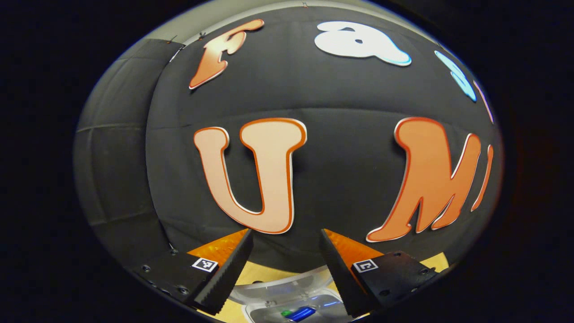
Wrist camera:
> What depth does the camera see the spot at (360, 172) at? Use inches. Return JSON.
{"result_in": 9.4}
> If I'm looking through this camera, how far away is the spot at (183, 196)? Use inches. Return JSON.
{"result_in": 15.1}
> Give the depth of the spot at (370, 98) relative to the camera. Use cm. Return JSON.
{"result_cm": 20.3}
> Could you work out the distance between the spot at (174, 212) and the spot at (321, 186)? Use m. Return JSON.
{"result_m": 0.533}
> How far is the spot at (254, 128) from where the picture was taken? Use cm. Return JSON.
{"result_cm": 24.8}
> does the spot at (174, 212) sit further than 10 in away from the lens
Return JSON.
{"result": true}
